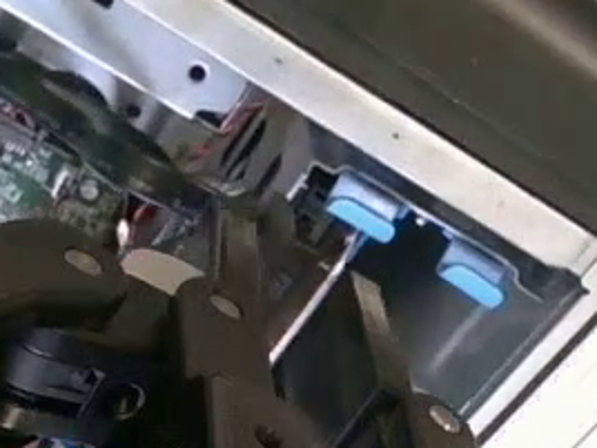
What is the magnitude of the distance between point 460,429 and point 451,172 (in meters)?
0.075

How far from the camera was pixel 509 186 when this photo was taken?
0.190m

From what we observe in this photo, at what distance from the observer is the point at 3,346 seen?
4.06 inches

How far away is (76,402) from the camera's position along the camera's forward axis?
113 mm

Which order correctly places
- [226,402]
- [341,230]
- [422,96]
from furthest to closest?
[341,230] → [422,96] → [226,402]

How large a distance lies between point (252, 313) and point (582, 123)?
0.093 metres

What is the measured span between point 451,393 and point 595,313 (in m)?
0.051

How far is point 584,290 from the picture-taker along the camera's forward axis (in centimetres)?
20.4

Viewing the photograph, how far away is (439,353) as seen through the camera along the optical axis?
10.13 inches

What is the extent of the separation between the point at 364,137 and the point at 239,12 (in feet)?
0.116

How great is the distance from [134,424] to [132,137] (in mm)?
236

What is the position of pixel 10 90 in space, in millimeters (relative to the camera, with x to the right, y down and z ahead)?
(-105, -48, 322)

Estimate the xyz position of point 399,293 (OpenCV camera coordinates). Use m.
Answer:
(0.034, 0.024, 0.299)

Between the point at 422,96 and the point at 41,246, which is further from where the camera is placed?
the point at 422,96

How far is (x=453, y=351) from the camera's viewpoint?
9.90 inches

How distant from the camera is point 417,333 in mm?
275

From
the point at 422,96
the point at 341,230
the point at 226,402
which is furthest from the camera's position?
the point at 341,230

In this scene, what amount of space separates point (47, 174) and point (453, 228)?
0.191 m

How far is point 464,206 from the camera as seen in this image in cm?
19.2

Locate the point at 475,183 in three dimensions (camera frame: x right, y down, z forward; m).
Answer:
(0.037, -0.008, 0.190)

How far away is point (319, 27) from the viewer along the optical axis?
0.175 meters

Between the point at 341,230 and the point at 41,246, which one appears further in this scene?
the point at 341,230

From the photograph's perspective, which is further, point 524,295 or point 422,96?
point 524,295
